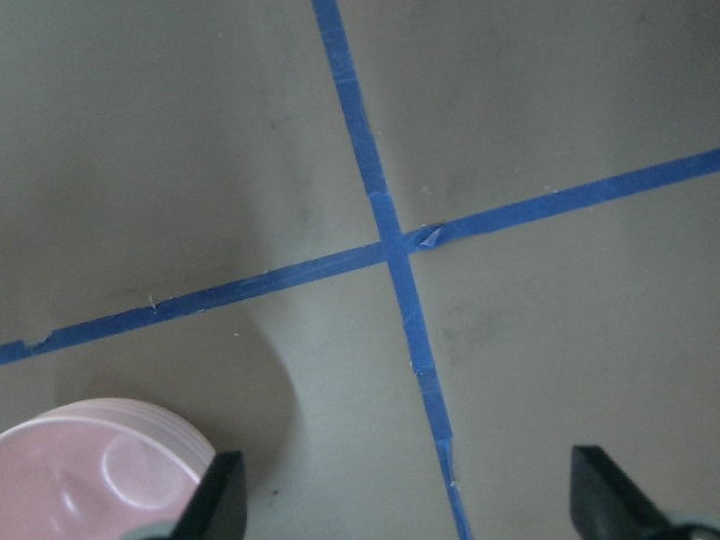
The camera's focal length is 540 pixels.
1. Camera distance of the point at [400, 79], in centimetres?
22.7 cm from the camera.
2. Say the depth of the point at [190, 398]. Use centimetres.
26.7 cm.
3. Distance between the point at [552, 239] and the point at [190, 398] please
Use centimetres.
Straight line: 18.9 cm.
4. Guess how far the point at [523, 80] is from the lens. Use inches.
Close to 8.9 in.
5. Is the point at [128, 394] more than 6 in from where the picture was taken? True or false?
true
